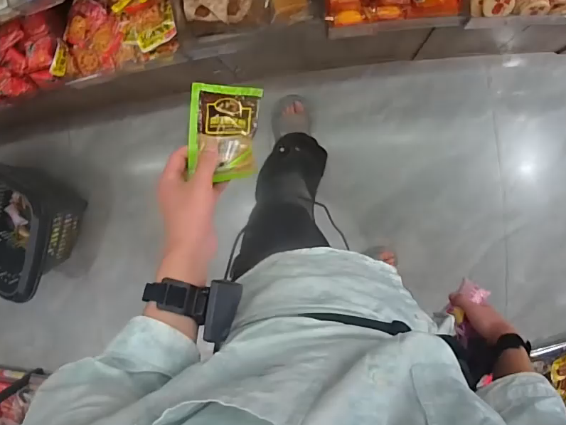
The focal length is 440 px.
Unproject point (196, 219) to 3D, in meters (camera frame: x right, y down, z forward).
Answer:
(-0.096, 0.008, 0.481)

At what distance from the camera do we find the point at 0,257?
4.456ft

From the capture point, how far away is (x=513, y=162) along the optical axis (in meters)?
1.339

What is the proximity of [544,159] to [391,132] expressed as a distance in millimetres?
568

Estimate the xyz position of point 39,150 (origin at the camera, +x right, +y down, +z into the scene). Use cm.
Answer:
(-93.8, -22.7, 148.9)

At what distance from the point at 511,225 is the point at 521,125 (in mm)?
340

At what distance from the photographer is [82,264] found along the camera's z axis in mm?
1511

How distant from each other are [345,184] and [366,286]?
35.67 inches

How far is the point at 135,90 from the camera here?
1259mm

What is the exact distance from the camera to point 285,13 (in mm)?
866

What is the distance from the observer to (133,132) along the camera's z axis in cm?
147.4

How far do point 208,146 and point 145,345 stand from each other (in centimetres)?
24.4

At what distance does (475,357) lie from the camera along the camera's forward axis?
0.593 m

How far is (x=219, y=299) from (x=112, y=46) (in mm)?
659

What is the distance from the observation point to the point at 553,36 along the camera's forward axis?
1093 mm

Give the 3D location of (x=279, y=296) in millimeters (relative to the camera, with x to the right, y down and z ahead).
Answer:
(-3, 103, 534)

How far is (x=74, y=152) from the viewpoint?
147.9 centimetres
